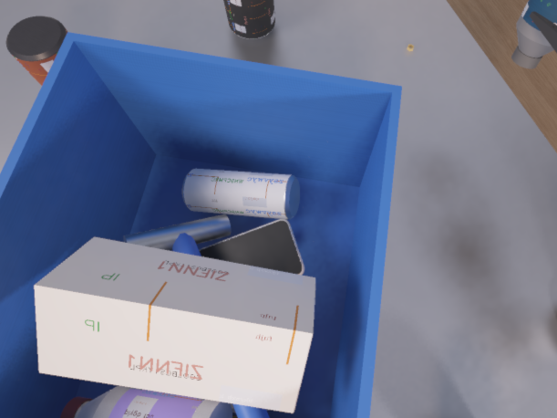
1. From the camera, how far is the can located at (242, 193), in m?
It's about 0.478 metres away.
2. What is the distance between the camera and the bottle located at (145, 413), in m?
The camera is 0.369 metres from the bottle located at (145, 413).
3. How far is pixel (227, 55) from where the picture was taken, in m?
Approximately 0.641 metres.
